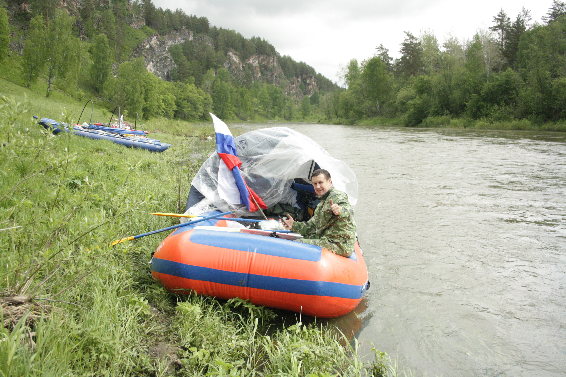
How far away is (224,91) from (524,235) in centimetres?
6922

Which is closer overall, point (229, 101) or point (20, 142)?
point (20, 142)

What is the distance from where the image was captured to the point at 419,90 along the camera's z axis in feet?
134

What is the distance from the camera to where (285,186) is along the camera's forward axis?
5492mm

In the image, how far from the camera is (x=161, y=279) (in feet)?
11.8

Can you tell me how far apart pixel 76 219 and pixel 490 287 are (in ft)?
18.1

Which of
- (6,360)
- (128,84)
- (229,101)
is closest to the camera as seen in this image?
(6,360)

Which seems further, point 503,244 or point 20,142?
point 503,244

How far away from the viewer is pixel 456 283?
4.55m

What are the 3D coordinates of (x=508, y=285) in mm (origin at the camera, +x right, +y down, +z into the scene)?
(3137, 1356, 4469)

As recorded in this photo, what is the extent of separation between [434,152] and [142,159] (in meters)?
13.5

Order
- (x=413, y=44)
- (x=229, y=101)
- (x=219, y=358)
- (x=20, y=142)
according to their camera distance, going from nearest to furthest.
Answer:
(x=20, y=142)
(x=219, y=358)
(x=413, y=44)
(x=229, y=101)

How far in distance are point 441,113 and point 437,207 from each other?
3400 cm

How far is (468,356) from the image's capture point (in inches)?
126

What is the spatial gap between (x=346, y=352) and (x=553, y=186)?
9.33 m

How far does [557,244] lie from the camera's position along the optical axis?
5.64 m

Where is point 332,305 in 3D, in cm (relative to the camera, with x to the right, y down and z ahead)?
(53, 125, 343)

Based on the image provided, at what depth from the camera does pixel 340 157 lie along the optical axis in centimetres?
1520

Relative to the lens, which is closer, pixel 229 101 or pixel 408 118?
pixel 408 118

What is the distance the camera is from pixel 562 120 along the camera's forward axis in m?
24.3

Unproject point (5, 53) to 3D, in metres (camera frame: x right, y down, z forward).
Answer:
(-21.71, -10.54, 25.09)

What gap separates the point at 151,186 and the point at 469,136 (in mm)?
23058

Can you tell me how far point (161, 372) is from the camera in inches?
95.3
